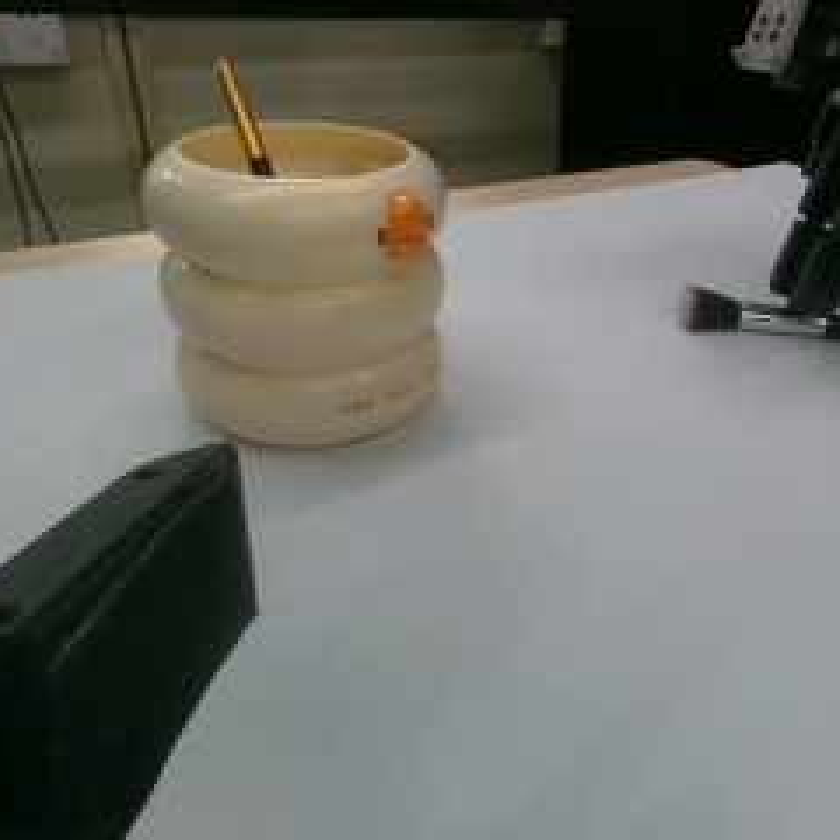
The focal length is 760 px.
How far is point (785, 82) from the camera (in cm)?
33.3
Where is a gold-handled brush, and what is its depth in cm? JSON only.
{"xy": [243, 117], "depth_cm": 28.2}
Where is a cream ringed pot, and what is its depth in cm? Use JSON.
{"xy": [299, 281], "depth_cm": 24.4}
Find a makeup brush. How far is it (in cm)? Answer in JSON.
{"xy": [820, 323], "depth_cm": 39.3}
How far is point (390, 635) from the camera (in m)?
0.215
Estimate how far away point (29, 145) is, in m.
1.249
